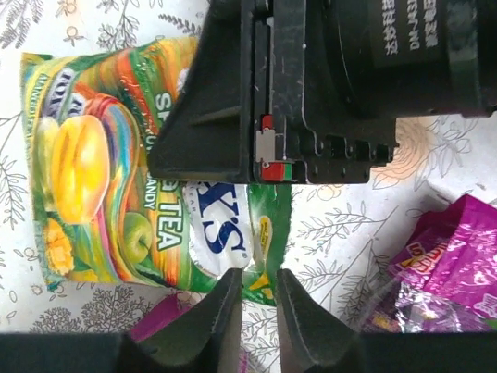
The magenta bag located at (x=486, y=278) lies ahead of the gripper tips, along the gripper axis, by 2 centimetres.
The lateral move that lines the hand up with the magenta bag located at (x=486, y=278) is 11 centimetres to the right.
